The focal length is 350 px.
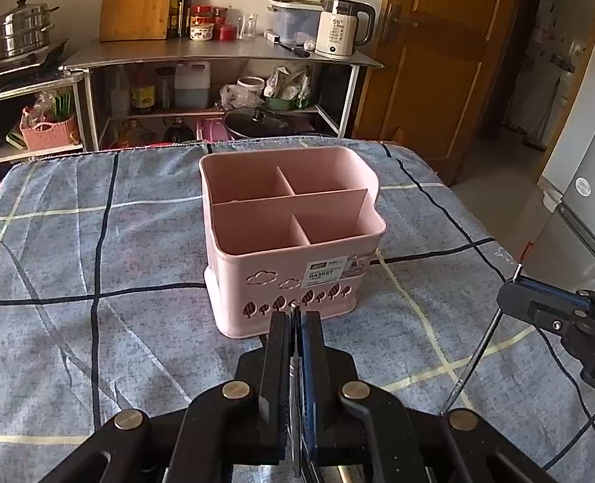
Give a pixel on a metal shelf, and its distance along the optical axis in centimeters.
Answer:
(218, 53), 108.0 centimeters

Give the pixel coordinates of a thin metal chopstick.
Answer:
(295,401)

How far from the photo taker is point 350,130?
1561mm

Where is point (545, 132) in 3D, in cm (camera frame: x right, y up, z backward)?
(288.7, 124.3, -312.6)

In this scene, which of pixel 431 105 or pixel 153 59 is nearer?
pixel 153 59

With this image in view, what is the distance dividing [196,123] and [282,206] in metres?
1.395

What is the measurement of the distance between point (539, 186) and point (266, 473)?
3.111 meters

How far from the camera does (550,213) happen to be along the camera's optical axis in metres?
2.127

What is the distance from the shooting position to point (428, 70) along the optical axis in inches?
55.53

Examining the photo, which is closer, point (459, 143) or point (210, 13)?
point (210, 13)

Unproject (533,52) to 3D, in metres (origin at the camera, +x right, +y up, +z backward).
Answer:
(2.323, 1.844, -2.427)

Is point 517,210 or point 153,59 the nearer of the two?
point 153,59

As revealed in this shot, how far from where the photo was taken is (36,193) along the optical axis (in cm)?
41.3

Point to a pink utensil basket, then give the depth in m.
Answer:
[291,233], 0.306 m

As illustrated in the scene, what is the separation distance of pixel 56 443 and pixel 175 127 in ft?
5.102

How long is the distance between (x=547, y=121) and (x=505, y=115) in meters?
0.862

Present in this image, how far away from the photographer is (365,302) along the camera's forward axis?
37.1 centimetres

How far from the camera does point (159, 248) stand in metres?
0.377

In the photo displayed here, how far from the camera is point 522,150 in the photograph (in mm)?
3010

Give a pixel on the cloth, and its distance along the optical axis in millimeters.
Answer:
(77, 334), 280 millimeters

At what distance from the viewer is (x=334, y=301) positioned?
346 millimetres
